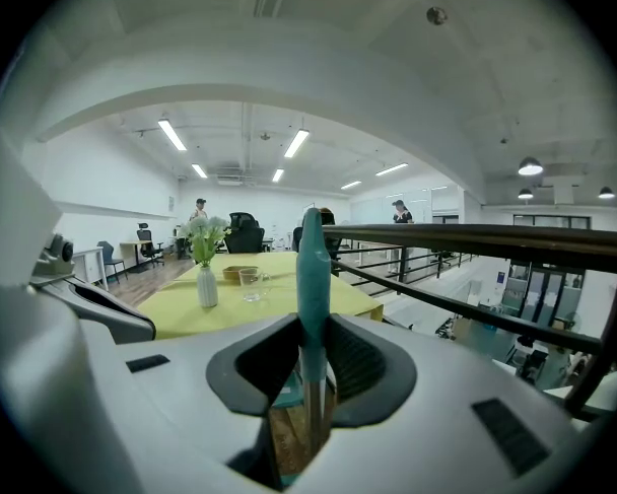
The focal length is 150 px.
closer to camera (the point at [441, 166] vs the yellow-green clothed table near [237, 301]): the yellow-green clothed table near [237, 301]
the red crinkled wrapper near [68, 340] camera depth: not found
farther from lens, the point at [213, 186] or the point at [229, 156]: the point at [213, 186]
